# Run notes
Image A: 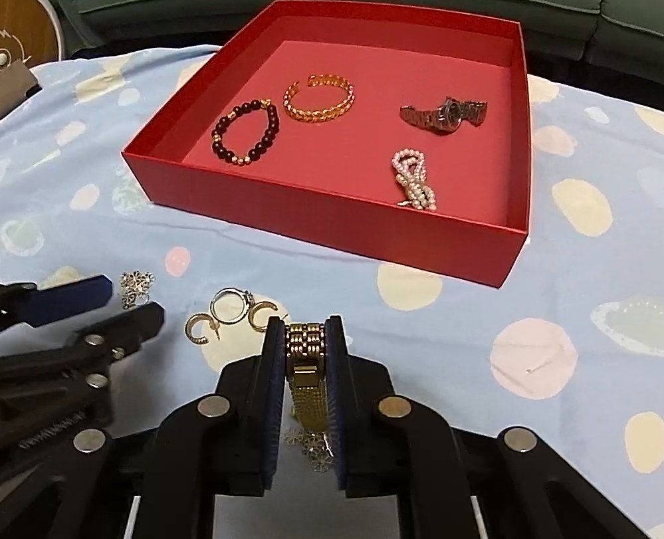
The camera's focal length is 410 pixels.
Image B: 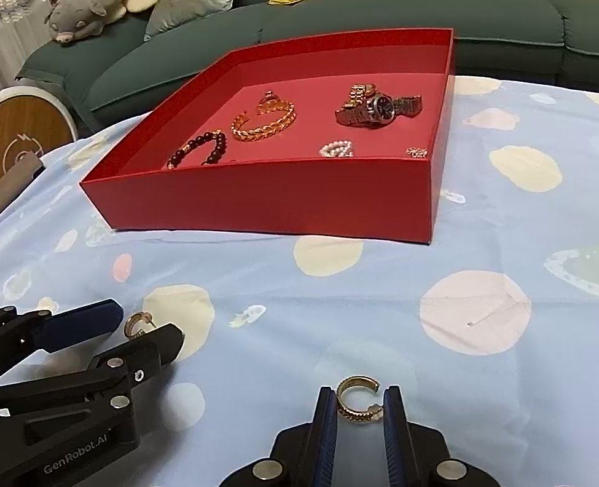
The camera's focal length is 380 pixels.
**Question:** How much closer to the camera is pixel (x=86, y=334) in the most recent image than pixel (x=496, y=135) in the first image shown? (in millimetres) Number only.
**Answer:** 89

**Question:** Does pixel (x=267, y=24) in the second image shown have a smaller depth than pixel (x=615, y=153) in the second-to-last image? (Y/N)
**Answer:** N

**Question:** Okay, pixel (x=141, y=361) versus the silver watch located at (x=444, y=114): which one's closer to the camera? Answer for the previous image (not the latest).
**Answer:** pixel (x=141, y=361)

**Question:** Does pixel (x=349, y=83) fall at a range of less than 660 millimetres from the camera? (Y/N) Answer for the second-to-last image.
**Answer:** Y

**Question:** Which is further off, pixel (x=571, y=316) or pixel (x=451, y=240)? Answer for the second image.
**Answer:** pixel (x=451, y=240)

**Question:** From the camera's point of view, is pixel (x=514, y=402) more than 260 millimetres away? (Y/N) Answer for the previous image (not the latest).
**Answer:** N

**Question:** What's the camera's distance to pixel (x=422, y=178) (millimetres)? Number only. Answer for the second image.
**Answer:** 149

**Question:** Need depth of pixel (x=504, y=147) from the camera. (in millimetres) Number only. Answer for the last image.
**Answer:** 216

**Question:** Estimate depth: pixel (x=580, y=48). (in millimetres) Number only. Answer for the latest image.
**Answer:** 556

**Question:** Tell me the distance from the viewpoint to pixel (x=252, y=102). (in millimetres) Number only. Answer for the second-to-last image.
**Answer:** 308

